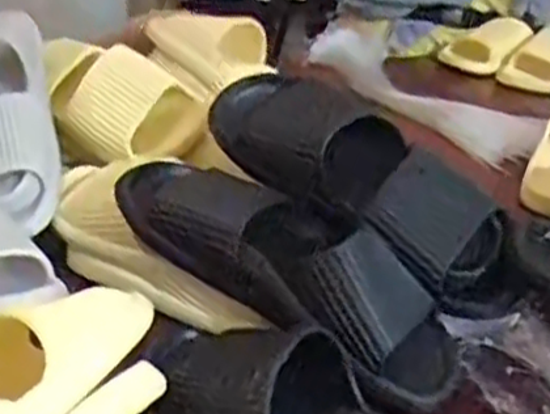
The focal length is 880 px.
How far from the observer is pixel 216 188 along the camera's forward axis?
697mm

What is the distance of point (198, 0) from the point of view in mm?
2896

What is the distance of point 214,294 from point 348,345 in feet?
0.421

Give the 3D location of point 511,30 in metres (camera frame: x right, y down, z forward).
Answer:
(0.297, -0.221, 1.102)

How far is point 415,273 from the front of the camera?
65.9cm

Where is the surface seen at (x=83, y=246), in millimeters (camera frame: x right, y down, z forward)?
(-163, 34, 753)

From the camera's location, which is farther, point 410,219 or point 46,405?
point 410,219

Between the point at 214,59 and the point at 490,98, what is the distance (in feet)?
1.258

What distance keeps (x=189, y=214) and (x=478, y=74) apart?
569 mm

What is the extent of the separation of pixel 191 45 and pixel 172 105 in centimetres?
13.4

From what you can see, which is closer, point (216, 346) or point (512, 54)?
point (216, 346)

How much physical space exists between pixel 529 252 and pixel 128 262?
314 millimetres

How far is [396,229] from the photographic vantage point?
656mm

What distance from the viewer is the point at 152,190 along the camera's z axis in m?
0.683

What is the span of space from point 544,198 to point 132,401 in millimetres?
415

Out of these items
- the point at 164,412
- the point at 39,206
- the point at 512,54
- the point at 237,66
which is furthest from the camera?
the point at 512,54

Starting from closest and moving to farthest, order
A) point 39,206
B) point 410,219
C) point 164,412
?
point 164,412
point 410,219
point 39,206

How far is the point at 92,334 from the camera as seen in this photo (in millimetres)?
505

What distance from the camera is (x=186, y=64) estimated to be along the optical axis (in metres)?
0.975

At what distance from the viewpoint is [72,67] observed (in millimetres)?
866

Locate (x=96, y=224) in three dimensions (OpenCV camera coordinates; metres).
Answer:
(-0.146, 0.015, 0.726)

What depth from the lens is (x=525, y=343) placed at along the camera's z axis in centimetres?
63.4
